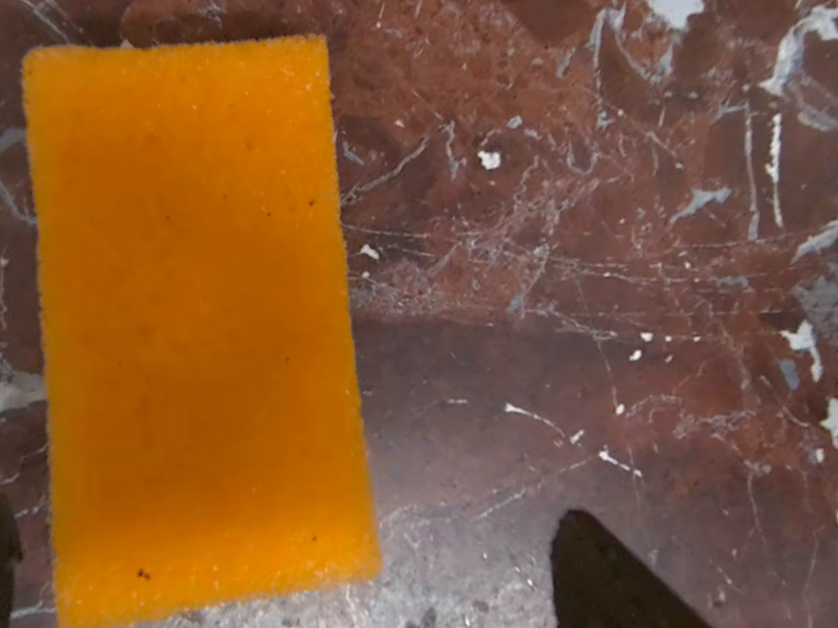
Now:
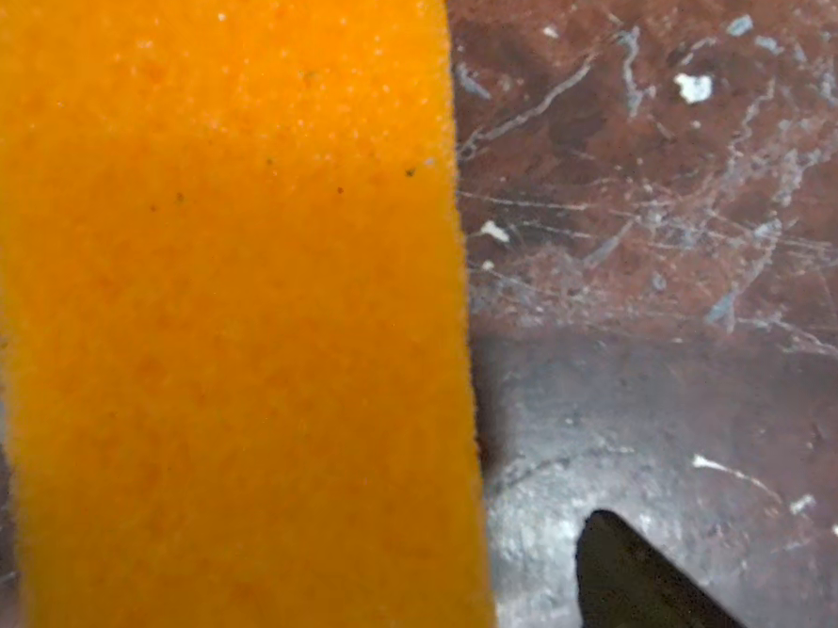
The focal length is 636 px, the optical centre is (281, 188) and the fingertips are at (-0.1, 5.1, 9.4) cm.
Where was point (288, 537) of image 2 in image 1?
[235, 445]
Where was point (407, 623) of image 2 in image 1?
[314, 503]
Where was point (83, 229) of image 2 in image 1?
[104, 238]
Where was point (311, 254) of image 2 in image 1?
[250, 254]
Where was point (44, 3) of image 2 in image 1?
[83, 96]
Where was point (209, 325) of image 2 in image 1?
[185, 301]
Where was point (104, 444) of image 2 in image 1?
[112, 382]
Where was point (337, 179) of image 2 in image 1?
[267, 207]
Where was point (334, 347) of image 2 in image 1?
[266, 314]
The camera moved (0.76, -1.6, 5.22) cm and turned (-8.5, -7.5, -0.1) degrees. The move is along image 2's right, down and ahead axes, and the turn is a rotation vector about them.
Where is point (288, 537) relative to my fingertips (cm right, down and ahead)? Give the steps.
Match in image 1: (235, 445)
Lens distortion: small
Corrected for the turn = (235, 445) rotated by (8.5, 7.5, 0.1) degrees = (318, 340)
Disparity in y = 340 - 537 = -197 px
Pixels from centre = 340 - 188 = 152 px
Depth = (focal length × move down - pixels from centre × move ahead) / disparity = (636 × (-1.6) - 152 × 5.22) / (-197) = (-1017.6 - 793.44) / (-197) = -1811.04 / (-197) = 9.2 cm
Right of the camera ≈ 0.1 cm
Down from the camera ≈ 4.7 cm
Offset = (right, down, depth) - fingertips = (0.1, 4.7, 9.2) - (-0.1, 5.1, 9.4) = (0.2, -0.4, -0.2) cm
If I closed now, would that point be between the fingertips? yes
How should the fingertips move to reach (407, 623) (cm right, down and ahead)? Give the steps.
Match in image 1: (314, 503)
Lens distortion: small
Corrected for the turn = (314, 503) rotated by (8.5, 7.5, 0.1) degrees = (394, 396)
Disparity in y = 396 - 623 = -227 px
Pixels from centre = 396 - 188 = 208 px
Depth = (focal length × move down - pixels from centre × move ahead) / disparity = (636 × (-1.6) - 208 × 5.22) / (-227) = (-1017.6 - 1085.76) / (-227) = -2103.36 / (-227) = 9.3 cm
Right of the camera ≈ 1.8 cm
Down from the camera ≈ 6.0 cm
Offset = (right, down, depth) - fingertips = (1.8, 6.0, 9.3) - (-0.1, 5.1, 9.4) = (1.9, 0.9, -0.1) cm
If I closed now, would that point be between the fingertips? yes
